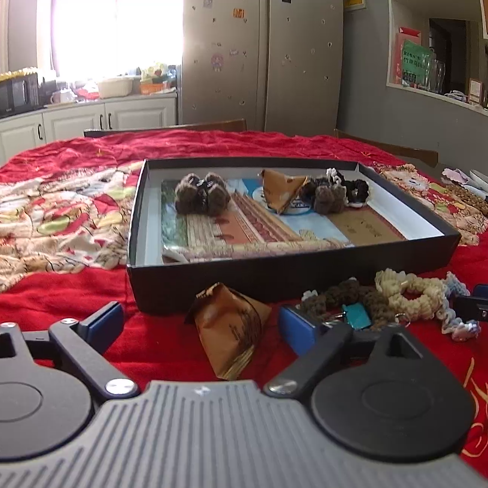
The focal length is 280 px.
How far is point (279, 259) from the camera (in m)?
0.170
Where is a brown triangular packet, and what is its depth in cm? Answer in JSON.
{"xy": [281, 188], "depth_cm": 28.8}
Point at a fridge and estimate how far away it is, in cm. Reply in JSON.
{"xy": [262, 64], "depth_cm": 123.1}
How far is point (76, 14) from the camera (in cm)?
149.9
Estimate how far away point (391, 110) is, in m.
1.051
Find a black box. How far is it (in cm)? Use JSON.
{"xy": [281, 280], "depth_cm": 18.1}
